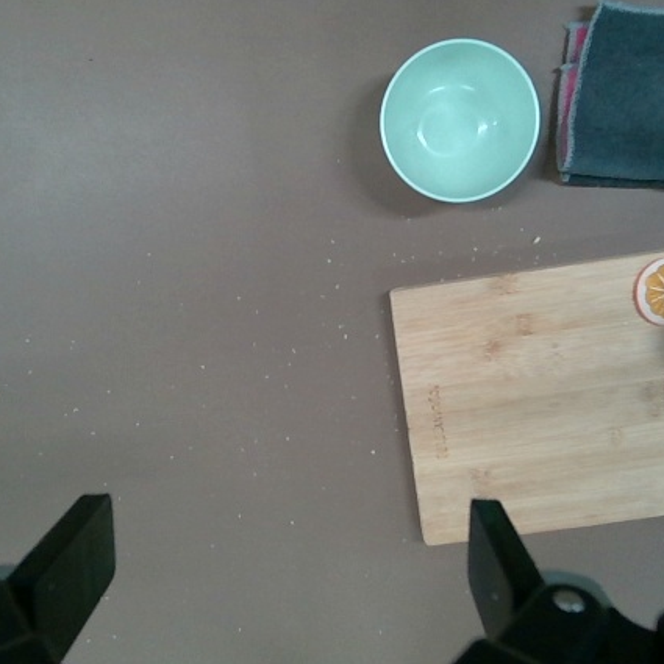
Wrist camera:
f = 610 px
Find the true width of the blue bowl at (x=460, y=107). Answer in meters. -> Approximately 0.118 meters.
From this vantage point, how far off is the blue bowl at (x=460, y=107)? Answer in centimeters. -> Approximately 48.8 centimeters.
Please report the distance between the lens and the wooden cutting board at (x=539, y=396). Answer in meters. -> Approximately 0.525 meters.
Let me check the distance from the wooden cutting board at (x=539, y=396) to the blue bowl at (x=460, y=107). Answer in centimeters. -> Approximately 25.5 centimeters.
